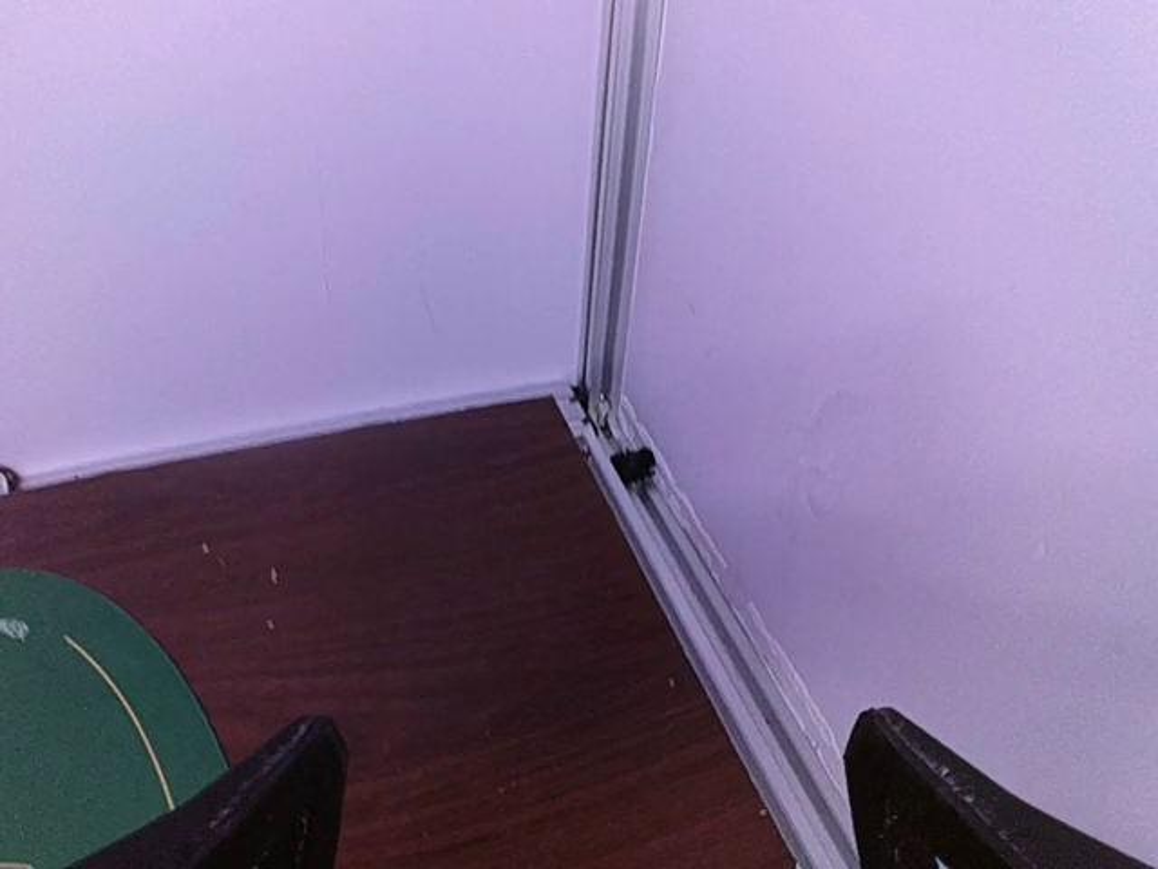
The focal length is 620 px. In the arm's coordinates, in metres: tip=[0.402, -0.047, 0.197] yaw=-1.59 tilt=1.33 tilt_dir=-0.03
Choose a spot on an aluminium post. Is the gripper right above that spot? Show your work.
Aluminium post: pixel (612, 200)
Going straight down, the gripper lands: below the picture
Error right in the picture ≈ 0.016 m
Error up in the picture ≈ 0.399 m
Picture right, in the arm's axes = (cos(yaw), sin(yaw)) = (cos(-1.59), sin(-1.59)) = (-0.019, -1.000)
Picture up, in the arm's axes = (-sin(yaw), cos(yaw)) = (1.000, -0.019)
Move = error right * picture right + error up * picture up = 0.016 * (-0.019, -1.000) + 0.399 * (1.000, -0.019) = (0.399, -0.024) m
New position = tip + move = (0.402, -0.047) + (0.399, -0.024) = (0.801, -0.071) m
Distance to move = sqrt(0.399^2 + (-0.024)^2) = 0.400 m
Lined up (within 0.02 m)? 0.400 >= 0.02, so no
